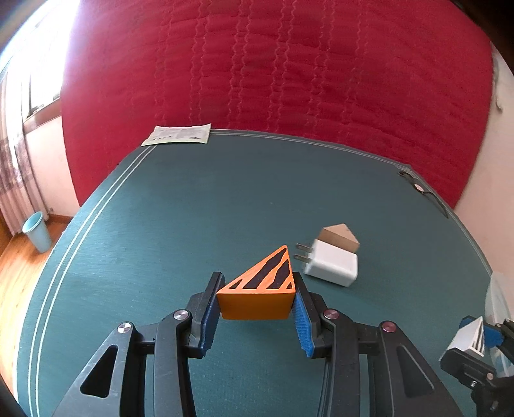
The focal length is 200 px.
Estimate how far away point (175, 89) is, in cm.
37.9
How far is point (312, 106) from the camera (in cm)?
42.8
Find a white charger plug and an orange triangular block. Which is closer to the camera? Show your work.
White charger plug: pixel (331, 265), depth ≈ 15.3 cm
Orange triangular block: pixel (257, 302), depth ≈ 9.9 cm
Compare the depths: 9.9 < 15.3
Closer: orange triangular block
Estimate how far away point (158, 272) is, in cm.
15.2
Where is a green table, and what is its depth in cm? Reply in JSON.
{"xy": [193, 208], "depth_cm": 21.7}
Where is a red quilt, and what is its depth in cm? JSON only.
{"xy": [273, 64], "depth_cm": 35.7}
